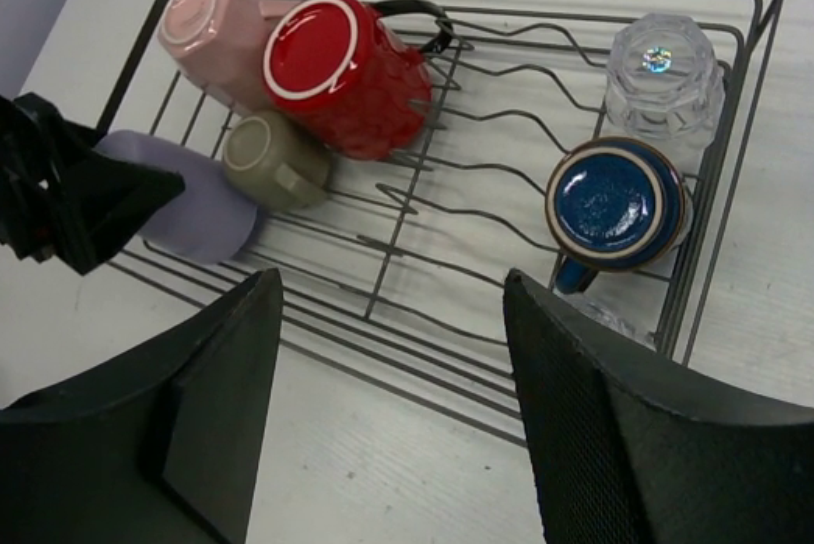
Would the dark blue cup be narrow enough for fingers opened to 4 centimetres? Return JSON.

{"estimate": false}

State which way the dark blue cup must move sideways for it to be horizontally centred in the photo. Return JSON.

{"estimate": "left"}

